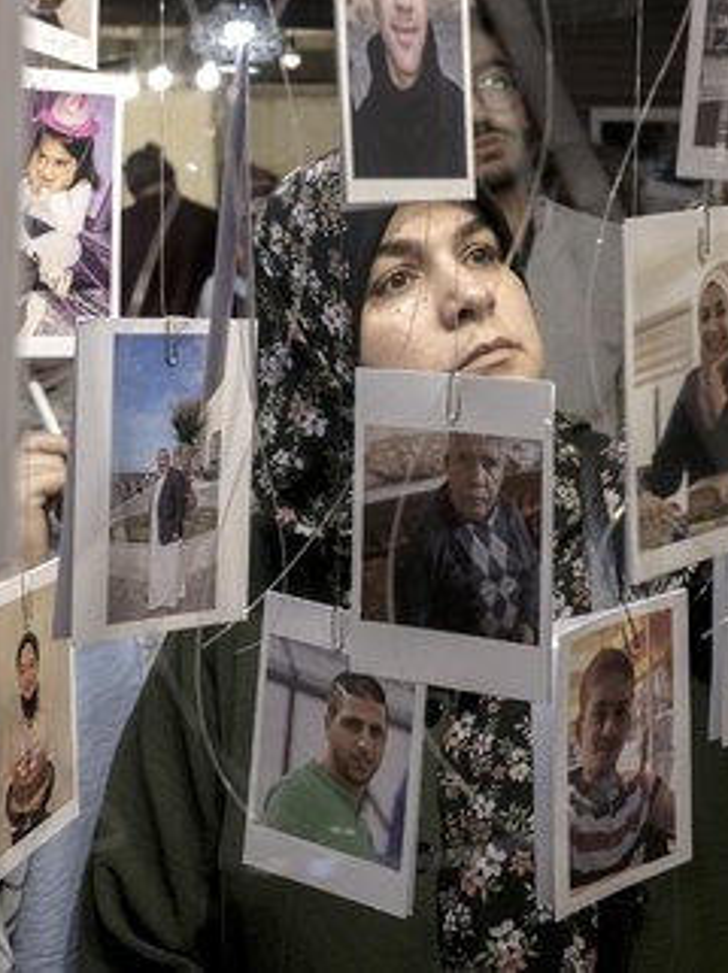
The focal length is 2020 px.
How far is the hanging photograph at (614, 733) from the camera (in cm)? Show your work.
Opposite edges: (610, 608), (614, 894)
Physical span ≈ 17.8 cm
Span in pixels = √((614 − 610)² + (894 − 608)²) = 286 px
Depth = focal length × physical span / span in pixels = 2020 × 17.8 / 286 = 125.7 cm
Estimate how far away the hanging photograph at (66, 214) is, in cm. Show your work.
Opposite edges: (72, 70), (64, 357)
Physical span ≈ 19.5 cm
Span in pixels = √((72 − 64)² + (357 − 70)²) = 287 px
Depth = focal length × physical span / span in pixels = 2020 × 19.5 / 287 = 137.2 cm
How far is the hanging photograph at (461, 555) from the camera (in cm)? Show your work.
Opposite edges: (463, 374), (450, 691)
Physical span ≈ 18.0 cm
Span in pixels = √((463 − 450)² + (691 − 374)²) = 317 px
Depth = focal length × physical span / span in pixels = 2020 × 18.0 / 317 = 114.7 cm
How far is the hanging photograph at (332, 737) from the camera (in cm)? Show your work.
Opposite edges: (344, 611), (324, 892)
Physical span ≈ 17.5 cm
Span in pixels = √((344 − 324)² + (892 − 611)²) = 282 px
Depth = focal length × physical span / span in pixels = 2020 × 17.5 / 282 = 125.4 cm
